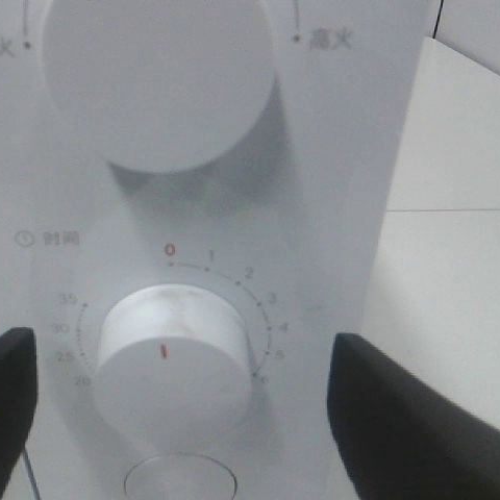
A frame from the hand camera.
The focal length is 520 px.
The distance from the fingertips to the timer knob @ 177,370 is 0.6 cm.
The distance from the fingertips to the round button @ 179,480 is 6.2 cm.
